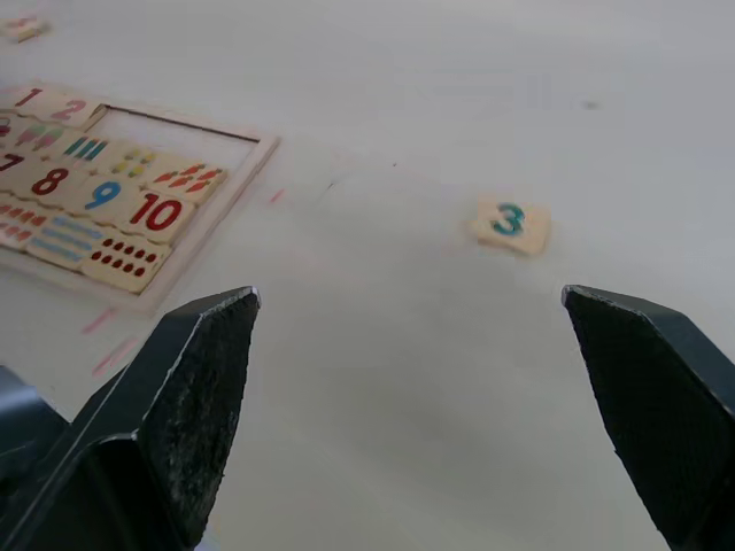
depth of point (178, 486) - 6.2 centimetres.
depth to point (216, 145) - 26.3 centimetres.
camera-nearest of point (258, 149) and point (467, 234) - Point (467, 234).
